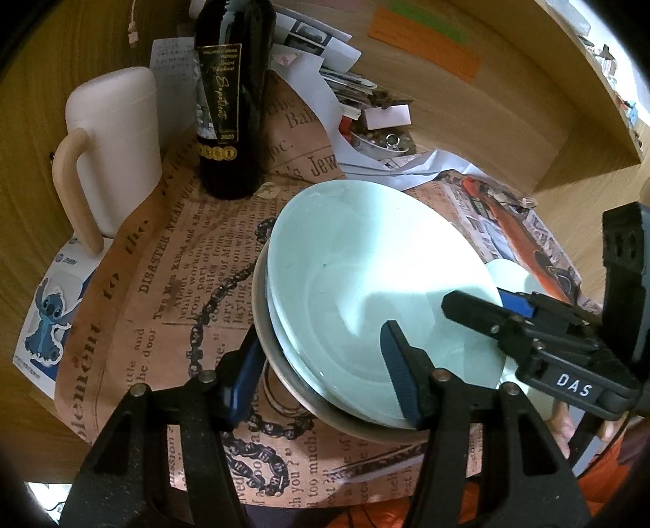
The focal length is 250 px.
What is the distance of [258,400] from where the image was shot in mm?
128

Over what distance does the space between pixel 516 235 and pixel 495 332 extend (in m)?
0.408

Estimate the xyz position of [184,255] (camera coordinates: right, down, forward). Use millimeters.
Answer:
(-121, -6, 192)

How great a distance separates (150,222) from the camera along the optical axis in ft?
0.600

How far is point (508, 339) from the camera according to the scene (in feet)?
0.323

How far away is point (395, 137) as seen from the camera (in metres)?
0.342

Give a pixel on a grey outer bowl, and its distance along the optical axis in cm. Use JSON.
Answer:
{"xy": [276, 358], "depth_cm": 9.1}

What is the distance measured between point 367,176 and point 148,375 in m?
0.327

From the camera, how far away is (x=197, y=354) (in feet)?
0.446

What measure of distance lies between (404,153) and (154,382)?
16.26 inches

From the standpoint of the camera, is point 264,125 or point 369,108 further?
point 369,108

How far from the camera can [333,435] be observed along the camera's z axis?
12.5 cm

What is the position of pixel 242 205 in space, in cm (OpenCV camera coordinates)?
(-8.2, -5.7, 23.7)

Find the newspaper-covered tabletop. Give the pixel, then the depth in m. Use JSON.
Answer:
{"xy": [163, 293], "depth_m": 0.164}

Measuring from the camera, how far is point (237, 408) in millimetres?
68

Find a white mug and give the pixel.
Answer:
(118, 146)

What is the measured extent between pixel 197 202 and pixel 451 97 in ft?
1.473

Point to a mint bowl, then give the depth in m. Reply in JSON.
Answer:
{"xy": [378, 293], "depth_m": 0.164}

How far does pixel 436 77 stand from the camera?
313 millimetres

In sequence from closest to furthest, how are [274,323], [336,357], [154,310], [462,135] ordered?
1. [274,323]
2. [336,357]
3. [154,310]
4. [462,135]

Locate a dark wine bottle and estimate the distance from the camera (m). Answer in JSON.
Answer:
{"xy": [232, 102], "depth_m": 0.168}
